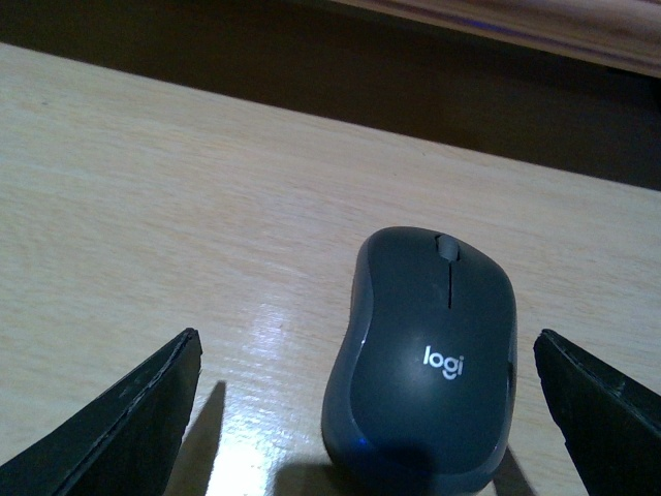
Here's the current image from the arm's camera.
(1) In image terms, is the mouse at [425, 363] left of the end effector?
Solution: No.
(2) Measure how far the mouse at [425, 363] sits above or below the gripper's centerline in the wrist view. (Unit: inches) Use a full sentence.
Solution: The gripper's vertical error to the mouse at [425, 363], expressed in its own frame, is 0.4 in down.
